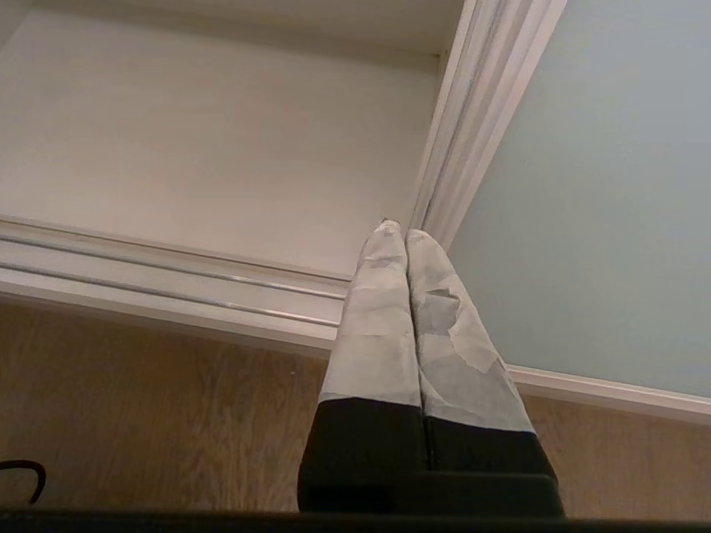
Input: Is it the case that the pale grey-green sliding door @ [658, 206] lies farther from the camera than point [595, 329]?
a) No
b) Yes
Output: a
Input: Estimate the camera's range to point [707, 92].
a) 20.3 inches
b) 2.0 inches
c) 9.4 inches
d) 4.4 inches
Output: c
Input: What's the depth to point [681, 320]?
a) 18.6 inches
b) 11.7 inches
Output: a
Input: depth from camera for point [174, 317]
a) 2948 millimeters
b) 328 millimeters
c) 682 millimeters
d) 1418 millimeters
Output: c
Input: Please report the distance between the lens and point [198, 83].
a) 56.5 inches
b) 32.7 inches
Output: b
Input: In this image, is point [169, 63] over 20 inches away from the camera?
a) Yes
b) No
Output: a
